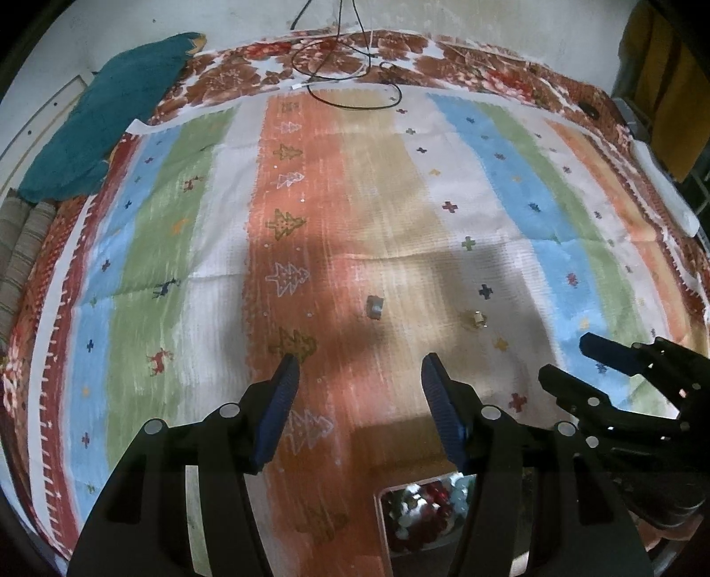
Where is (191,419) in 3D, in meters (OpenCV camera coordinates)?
(-0.143, 0.108, 0.182)

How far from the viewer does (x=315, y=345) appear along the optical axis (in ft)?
0.72

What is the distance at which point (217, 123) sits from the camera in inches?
14.59

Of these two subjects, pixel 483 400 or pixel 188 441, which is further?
pixel 483 400

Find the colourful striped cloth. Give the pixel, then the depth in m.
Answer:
(213,249), 0.254 m

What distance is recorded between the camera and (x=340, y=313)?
0.24m

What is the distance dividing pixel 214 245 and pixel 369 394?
213 millimetres

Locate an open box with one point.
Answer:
(386, 524)

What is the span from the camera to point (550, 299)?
24.9 cm

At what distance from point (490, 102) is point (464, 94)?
6.6 cm

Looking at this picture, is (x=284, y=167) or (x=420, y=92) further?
(x=420, y=92)

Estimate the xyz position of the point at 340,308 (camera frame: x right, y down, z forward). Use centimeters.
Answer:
(-1.7, 1.3, 23.8)

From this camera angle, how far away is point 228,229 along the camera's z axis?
10.47 inches

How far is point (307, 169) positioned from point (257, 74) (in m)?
0.42

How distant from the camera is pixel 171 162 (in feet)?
1.07

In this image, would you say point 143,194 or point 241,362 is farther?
point 143,194

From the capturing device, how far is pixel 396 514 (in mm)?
157

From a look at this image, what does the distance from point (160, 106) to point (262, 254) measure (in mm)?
587

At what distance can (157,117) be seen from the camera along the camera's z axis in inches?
15.58
